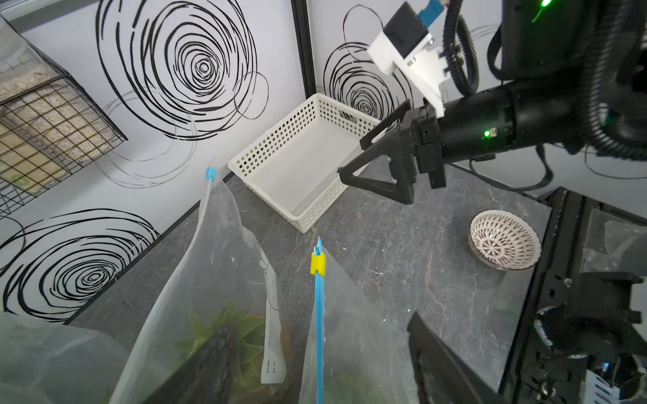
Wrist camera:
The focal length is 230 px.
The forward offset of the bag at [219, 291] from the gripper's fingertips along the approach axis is 4.4 inches.
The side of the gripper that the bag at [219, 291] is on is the left.
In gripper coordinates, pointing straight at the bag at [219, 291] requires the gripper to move down.
